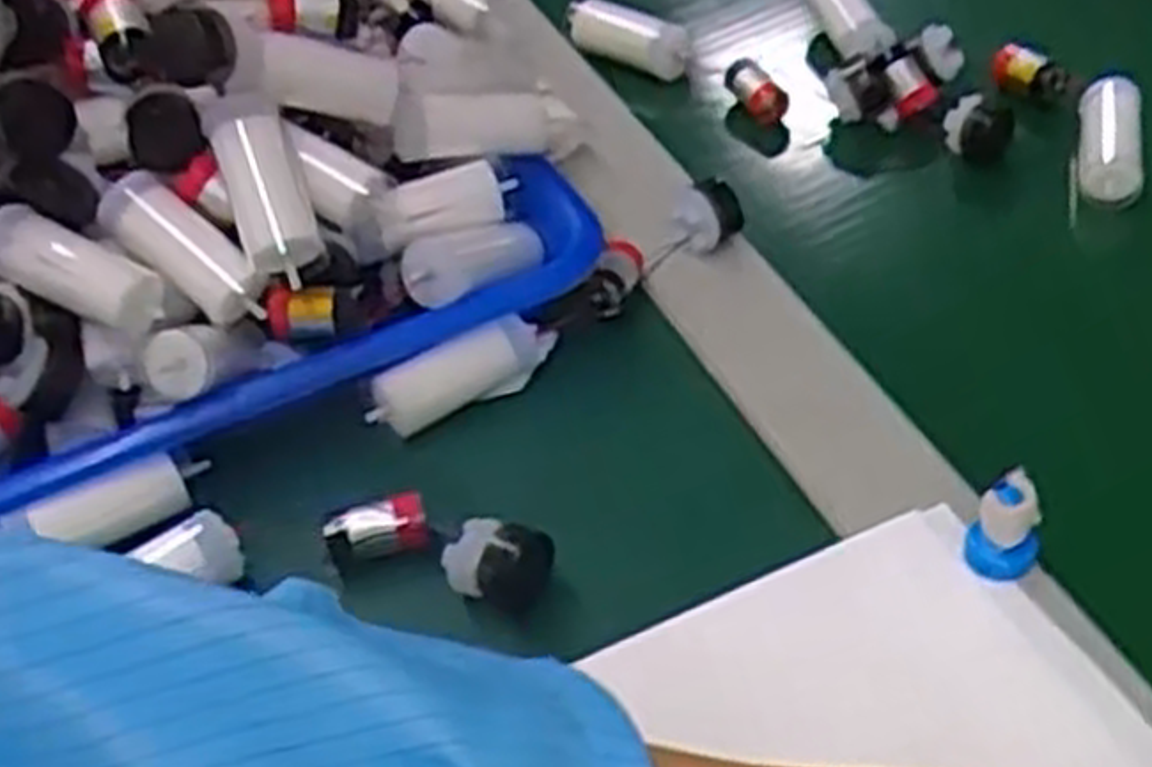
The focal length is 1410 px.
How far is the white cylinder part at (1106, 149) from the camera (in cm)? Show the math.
Edges: (1113, 75), (1113, 209)
True size ≈ 4.8 cm
Apparent size = 209 − 75 = 134 px
Distance = focal length × true size / apparent size = 1410 × 4.8 / 134 = 50.5 cm
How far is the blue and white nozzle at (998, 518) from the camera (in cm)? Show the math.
Edges: (1015, 467), (1006, 582)
True size ≈ 3.0 cm
Apparent size = √((1015 − 1006)² + (582 − 467)²) = 115 px
Distance = focal length × true size / apparent size = 1410 × 3.0 / 115 = 36.8 cm
